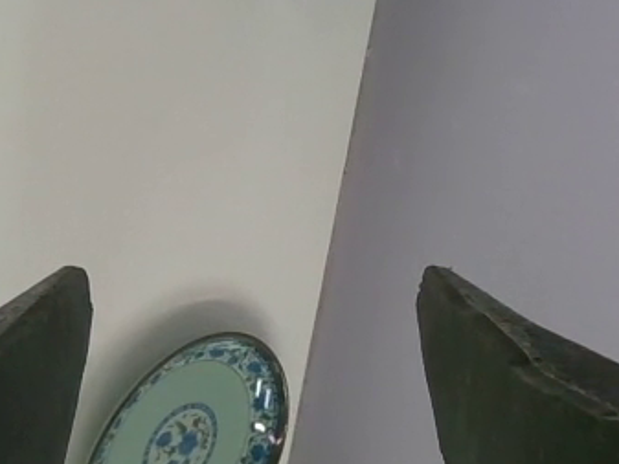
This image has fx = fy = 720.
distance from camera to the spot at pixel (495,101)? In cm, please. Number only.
46.3
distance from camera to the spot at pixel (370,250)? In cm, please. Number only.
52.5
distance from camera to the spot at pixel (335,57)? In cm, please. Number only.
43.1
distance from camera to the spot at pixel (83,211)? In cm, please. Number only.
32.2
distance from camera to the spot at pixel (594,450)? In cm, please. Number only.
7.6
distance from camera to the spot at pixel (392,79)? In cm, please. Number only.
50.5
